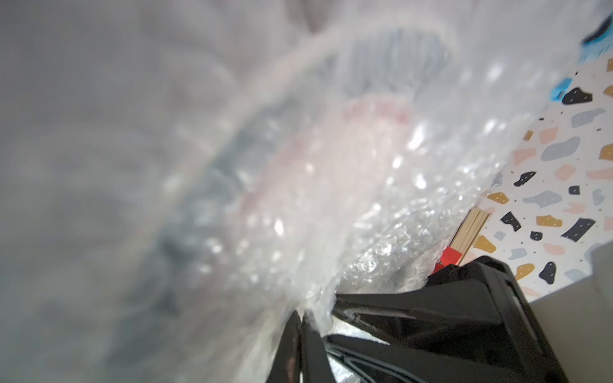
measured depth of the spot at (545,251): 49.0cm
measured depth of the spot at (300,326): 8.3cm
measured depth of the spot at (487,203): 55.4cm
